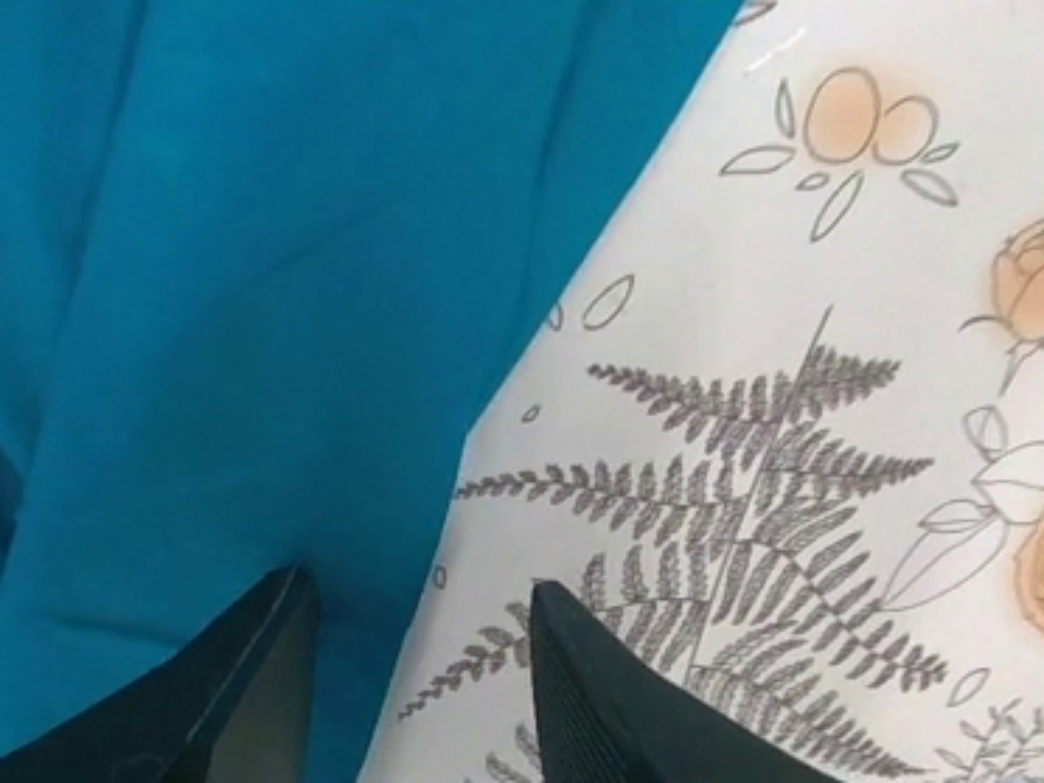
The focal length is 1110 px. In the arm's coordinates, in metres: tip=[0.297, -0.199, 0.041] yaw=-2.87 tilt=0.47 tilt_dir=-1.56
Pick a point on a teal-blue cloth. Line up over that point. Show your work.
Teal-blue cloth: pixel (82, 181)
Going straight down, the gripper lands at: (399, 536)
Offset right in the picture ≈ -0.039 m
Offset up in the picture ≈ 0.053 m
Picture right, in the arm's axes = (cos(yaw), sin(yaw)) = (cos(-2.87), sin(-2.87)) = (-0.963, -0.268)
Picture up, in the arm's axes = (-sin(yaw), cos(yaw)) = (0.268, -0.963)
Move = offset right × picture right + offset up × picture up = -0.039 × (-0.963, -0.268) + 0.053 × (0.268, -0.963) = (0.052, -0.041) m
Goal = tip + move = (0.297, -0.199) + (0.052, -0.041) = (0.349, -0.240) m
Distance to move = √(0.052² + (-0.041)²) = 0.066 m
Lined up before moving (within 0.02 m)? 0.066 ≥ 0.02, so no
